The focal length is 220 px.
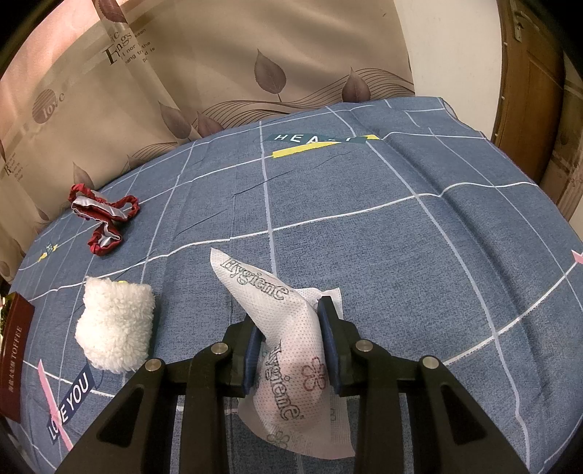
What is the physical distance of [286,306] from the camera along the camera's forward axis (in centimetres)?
8.9

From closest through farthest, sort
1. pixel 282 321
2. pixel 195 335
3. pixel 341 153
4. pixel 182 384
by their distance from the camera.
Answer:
1. pixel 182 384
2. pixel 282 321
3. pixel 195 335
4. pixel 341 153

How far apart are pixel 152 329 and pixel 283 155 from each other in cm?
22.5

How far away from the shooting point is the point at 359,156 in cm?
22.1

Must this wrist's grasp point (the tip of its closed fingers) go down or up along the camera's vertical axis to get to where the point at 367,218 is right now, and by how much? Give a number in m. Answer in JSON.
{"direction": "up", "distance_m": 0.059}

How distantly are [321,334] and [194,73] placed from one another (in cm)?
42.4

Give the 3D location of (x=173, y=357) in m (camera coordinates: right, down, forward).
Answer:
(-0.073, 0.069, 0.114)

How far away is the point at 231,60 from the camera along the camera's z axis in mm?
271

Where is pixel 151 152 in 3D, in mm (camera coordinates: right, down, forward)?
(-280, -192, 357)

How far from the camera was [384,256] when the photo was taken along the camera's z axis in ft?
0.453

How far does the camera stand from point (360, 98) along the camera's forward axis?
343mm

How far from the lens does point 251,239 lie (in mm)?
171

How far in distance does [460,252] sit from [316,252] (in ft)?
0.346

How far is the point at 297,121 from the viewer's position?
0.321 meters

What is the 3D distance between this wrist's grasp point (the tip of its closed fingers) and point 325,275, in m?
0.030

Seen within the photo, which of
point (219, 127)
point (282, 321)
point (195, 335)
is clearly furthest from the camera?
point (219, 127)

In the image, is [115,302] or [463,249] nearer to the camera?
[115,302]

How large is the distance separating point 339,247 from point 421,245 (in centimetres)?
5.9

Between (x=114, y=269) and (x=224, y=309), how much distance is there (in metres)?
0.155

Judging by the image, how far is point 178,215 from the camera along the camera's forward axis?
215 mm

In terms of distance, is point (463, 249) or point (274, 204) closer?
point (463, 249)

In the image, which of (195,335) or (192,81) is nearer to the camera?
(195,335)

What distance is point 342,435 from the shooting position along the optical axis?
0.238ft

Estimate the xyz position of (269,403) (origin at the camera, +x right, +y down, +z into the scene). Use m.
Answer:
(-0.008, 0.057, 0.068)

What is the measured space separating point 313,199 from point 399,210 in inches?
2.87

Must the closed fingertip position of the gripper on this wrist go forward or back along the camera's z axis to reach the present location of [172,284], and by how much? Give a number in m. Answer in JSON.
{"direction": "forward", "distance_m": 0.026}

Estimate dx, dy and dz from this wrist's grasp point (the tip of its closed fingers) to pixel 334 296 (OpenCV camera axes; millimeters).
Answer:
(24, -8, -3)
